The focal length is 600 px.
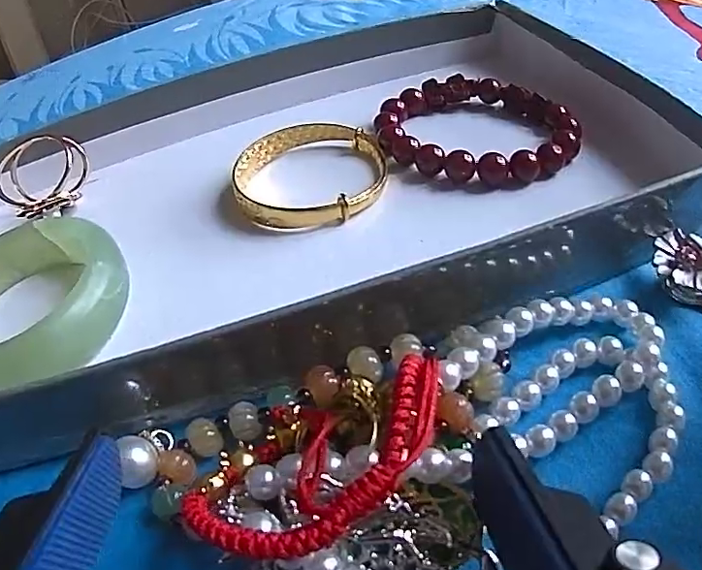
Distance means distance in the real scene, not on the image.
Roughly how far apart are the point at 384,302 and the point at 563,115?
0.433 ft

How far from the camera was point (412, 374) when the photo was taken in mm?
127

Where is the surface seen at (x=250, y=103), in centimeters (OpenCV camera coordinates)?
(-4.7, -8.8, 27.8)

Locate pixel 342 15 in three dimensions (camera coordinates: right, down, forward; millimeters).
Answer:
(-3, -192, 398)

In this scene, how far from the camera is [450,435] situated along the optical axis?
5.47 inches

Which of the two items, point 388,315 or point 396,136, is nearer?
point 388,315

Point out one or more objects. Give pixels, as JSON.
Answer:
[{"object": "red braided cord", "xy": [397, 459]}, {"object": "pearl strand", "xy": [610, 392]}]

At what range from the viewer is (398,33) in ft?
0.921

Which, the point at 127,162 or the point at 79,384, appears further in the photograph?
the point at 127,162

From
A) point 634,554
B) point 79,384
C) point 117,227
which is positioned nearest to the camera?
point 634,554

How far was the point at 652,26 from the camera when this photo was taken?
0.330 m

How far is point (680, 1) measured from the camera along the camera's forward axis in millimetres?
368

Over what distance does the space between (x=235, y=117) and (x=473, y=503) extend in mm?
222

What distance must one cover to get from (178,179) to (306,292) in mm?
99

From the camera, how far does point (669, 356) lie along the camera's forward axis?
0.493 ft

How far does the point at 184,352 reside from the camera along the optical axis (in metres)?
0.137

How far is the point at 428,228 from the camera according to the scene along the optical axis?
20.1 cm

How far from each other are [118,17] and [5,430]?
3.463ft
